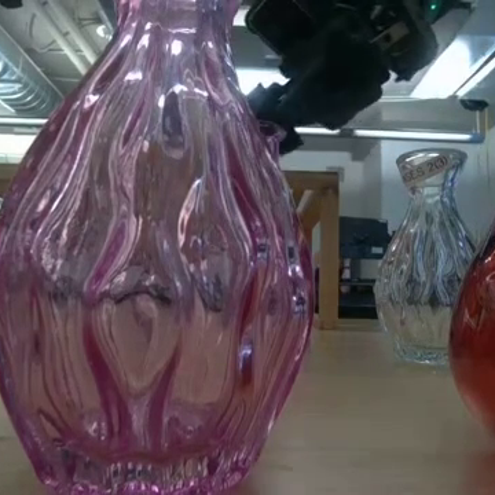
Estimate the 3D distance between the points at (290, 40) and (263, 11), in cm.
3.0
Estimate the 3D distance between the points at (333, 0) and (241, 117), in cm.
12.6
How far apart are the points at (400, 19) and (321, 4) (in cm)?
7.8
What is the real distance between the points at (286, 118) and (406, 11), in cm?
9.3
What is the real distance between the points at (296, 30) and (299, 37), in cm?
0.6
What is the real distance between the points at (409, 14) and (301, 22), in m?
0.093
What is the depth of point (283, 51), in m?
0.361
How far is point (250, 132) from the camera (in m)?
0.327
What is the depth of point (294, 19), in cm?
33.5
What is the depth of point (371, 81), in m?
0.297
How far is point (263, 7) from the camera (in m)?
0.335
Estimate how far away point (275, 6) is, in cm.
33.1
